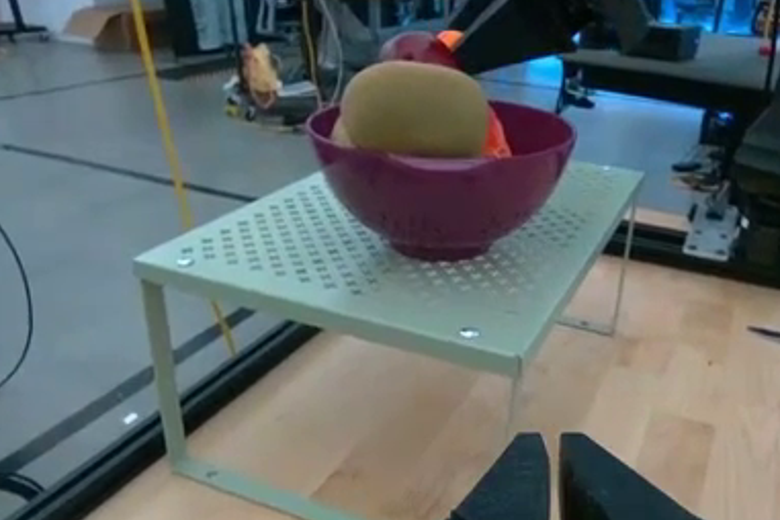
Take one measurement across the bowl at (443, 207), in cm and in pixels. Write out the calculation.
Real size ≈ 12.1 cm
Opposite edges: (330, 186), (559, 177)
Apparent size = √((559 − 330)² + (186 − 177)²) = 229 px
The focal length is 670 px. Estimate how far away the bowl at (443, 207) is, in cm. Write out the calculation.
Depth = focal length × real size / apparent size = 670 × 12.1 / 229 = 35.4 cm
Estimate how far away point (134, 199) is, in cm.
303.0
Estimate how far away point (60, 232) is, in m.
2.684
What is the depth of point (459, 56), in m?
0.387
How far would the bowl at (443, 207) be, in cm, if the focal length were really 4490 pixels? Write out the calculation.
Depth = focal length × real size / apparent size = 4490 × 12.1 / 229 = 237.2 cm
